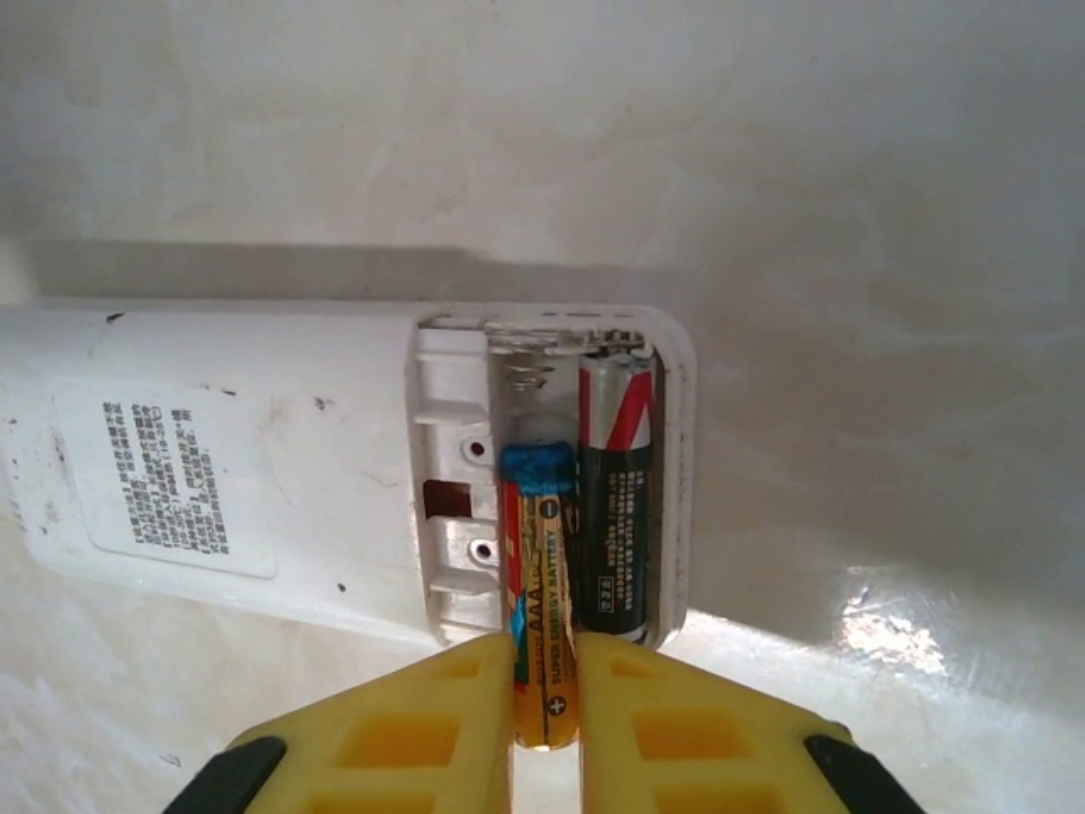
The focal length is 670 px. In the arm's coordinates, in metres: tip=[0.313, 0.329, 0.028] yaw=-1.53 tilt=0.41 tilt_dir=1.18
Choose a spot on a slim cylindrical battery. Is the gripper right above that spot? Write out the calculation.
Slim cylindrical battery: pixel (543, 594)
Going straight down, the gripper lands at: (547, 666)
Error right in the image ≈ -0.001 m
Error up in the image ≈ 0.011 m
Image right, in the arm's axes = (cos(yaw), sin(yaw)) = (cos(-1.53), sin(-1.53)) = (0.041, -0.999)
Image up, in the arm's axes = (-sin(yaw), cos(yaw)) = (0.999, 0.041)
Move = error right × image right + error up × image up = -0.001 × (0.041, -0.999) + 0.011 × (0.999, 0.041) = (0.011, 0.001) m
New position = tip + move = (0.313, 0.329) + (0.011, 0.001) = (0.324, 0.330) m
Length of the move = √(0.011² + 0.001²) = 0.011 m
Lined up (within 0.02 m)? 0.011 < 0.02, so yes
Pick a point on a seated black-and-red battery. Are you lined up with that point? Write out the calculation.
Seated black-and-red battery: pixel (614, 492)
Going straight down, the gripper lands at: (547, 666)
Error right in the image ≈ 0.008 m
Error up in the image ≈ 0.026 m
Image right, in the arm's axes = (cos(yaw), sin(yaw)) = (cos(-1.53), sin(-1.53)) = (0.041, -0.999)
Image up, in the arm's axes = (-sin(yaw), cos(yaw)) = (0.999, 0.041)
Move = error right × image right + error up × image up = 0.008 × (0.041, -0.999) + 0.026 × (0.999, 0.041) = (0.026, -0.007) m
New position = tip + move = (0.313, 0.329) + (0.026, -0.007) = (0.339, 0.322) m
Length of the move = √(0.026² + (-0.007)²) = 0.027 m
Lined up (within 0.02 m)? 0.027 ≥ 0.02, so no
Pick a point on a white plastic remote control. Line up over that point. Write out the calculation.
White plastic remote control: pixel (239, 448)
Going straight down, the gripper lands at: (547, 666)
Error right in the image ≈ -0.049 m
Error up in the image ≈ 0.027 m
Image right, in the arm's axes = (cos(yaw), sin(yaw)) = (cos(-1.53), sin(-1.53)) = (0.041, -0.999)
Image up, in the arm's axes = (-sin(yaw), cos(yaw)) = (0.999, 0.041)
Move = error right × image right + error up × image up = -0.049 × (0.041, -0.999) + 0.027 × (0.999, 0.041) = (0.025, 0.050) m
New position = tip + move = (0.313, 0.329) + (0.025, 0.050) = (0.338, 0.379) m
Length of the move = √(0.025² + 0.050²) = 0.056 m
Already lined up (within 0.02 m)? 0.056 ≥ 0.02, so no
